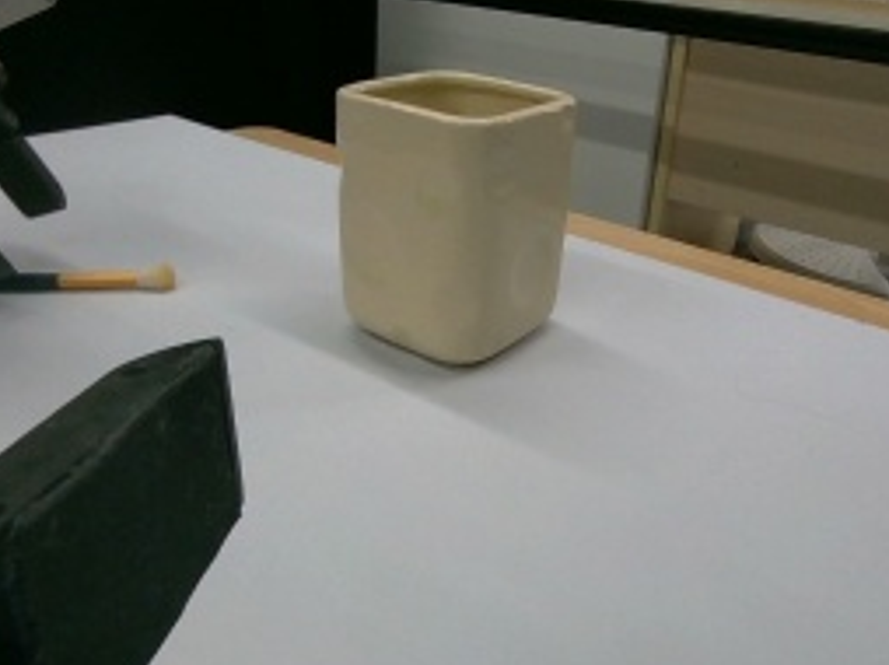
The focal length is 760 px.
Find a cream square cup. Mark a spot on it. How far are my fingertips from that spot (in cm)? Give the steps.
Where the fingertips would meet: at (587, 362), depth ≈ 11.2 cm
Cream square cup: at (453, 138), depth ≈ 27.5 cm
Ahead = object depth - fingertip depth = 27.5 - 11.2 = 16.3 cm
Right of the fingertips ≈ -3.5 cm
Down from the fingertips ≈ -7.1 cm
Distance = √(ahead² + right² + down²) = √(16.3² + (-3.5)² + (-7.1)²) = 18.1 cm
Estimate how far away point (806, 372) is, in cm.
34.8
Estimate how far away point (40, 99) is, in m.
1.35
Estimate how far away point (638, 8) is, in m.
1.16
